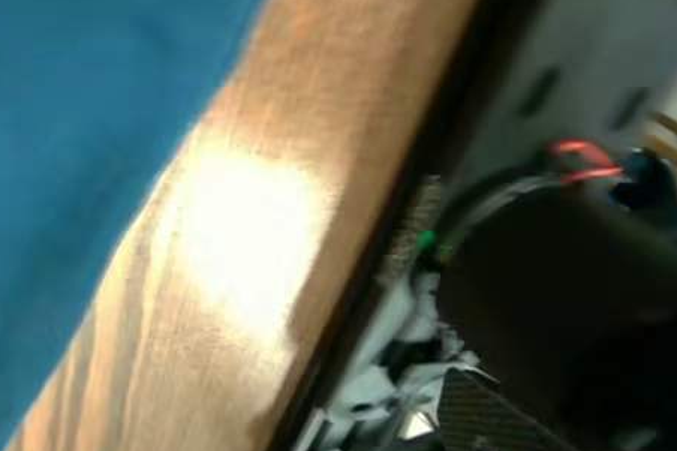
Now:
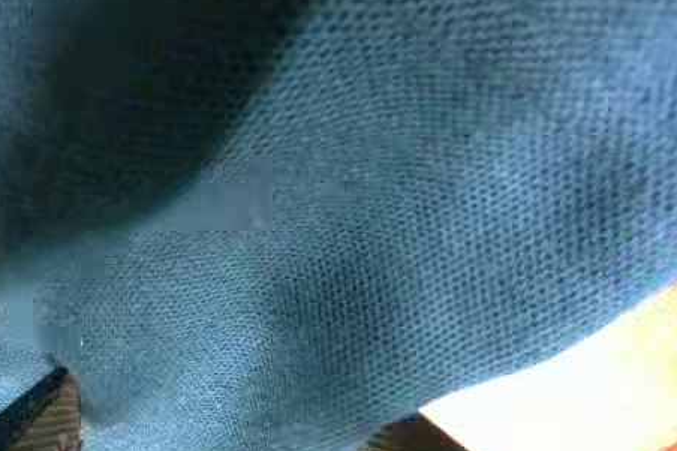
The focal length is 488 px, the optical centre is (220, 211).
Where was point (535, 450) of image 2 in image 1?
[261, 233]
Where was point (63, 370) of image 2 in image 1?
on the gripper
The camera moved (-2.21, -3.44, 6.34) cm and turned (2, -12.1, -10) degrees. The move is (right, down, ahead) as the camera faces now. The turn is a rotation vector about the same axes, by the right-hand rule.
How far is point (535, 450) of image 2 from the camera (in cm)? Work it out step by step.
Same point in image 1: (261, 233)
Lens distortion: small
Without the rotation = (261, 233) rotated by (-2, 12.1, 10) degrees = (362, 268)
Disparity in y = 268 - 450 = -182 px
Pixels from centre = 268 - 211 = 57 px
Depth = (focal length * move down - pixels from centre * move ahead) / disparity = (488 * (-3.44) - 57 * 6.34) / (-182) = (-1678.72 - 361.38) / (-182) = -2040.1 / (-182) = 11.2 cm
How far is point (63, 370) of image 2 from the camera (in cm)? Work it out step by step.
Same point in image 1: it moves with the camera, so can't triangulate
Estimated depth ≈ 8.6 cm
